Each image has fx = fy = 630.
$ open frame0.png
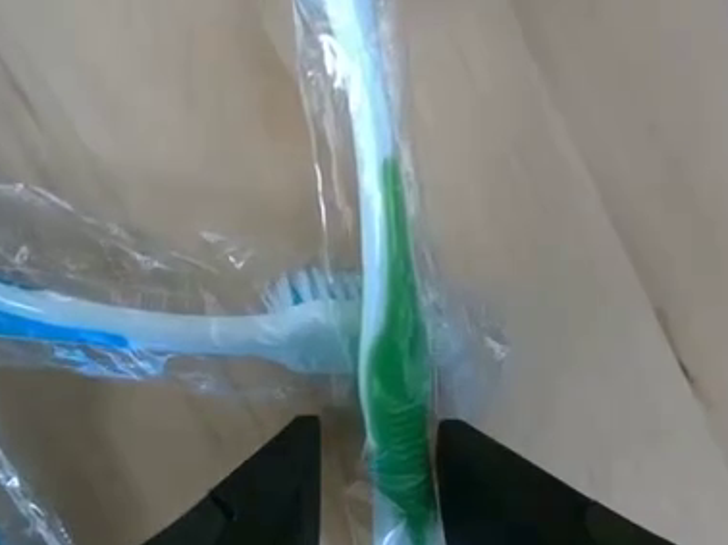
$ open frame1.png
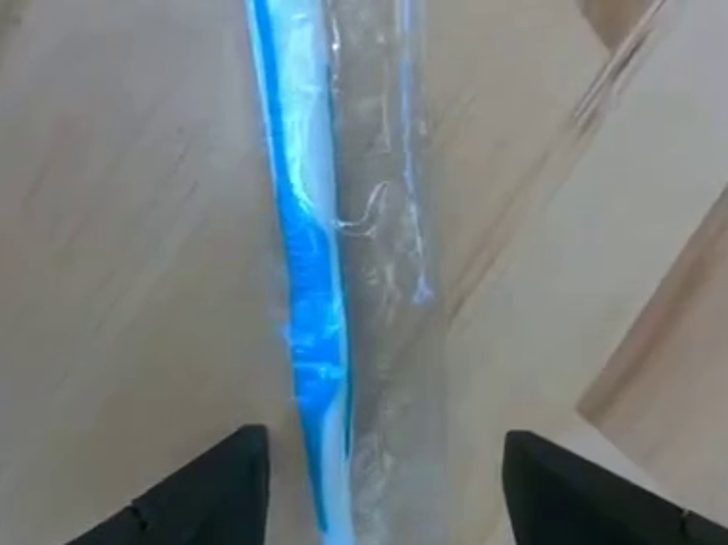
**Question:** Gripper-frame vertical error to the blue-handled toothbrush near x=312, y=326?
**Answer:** Up: 2.7 centimeters

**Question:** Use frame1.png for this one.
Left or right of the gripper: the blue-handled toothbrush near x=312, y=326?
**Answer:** Left

